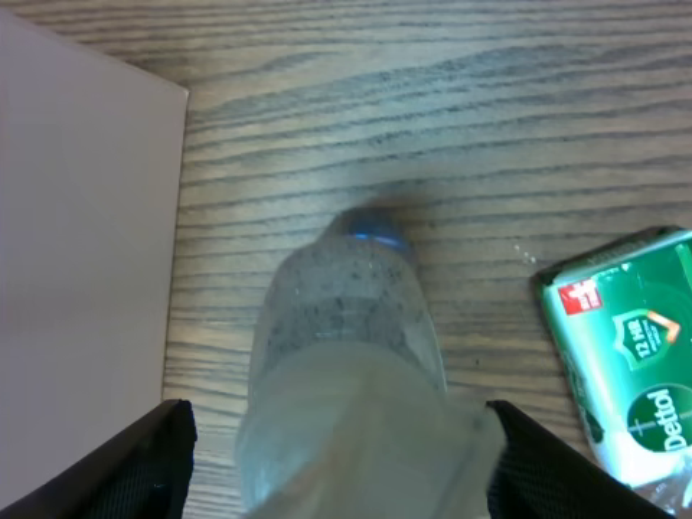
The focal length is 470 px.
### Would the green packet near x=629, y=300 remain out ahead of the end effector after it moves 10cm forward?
Nope

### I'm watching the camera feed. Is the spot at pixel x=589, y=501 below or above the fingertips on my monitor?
Below

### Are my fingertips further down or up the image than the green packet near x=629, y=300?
Down

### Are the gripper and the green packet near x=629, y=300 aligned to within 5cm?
Nope

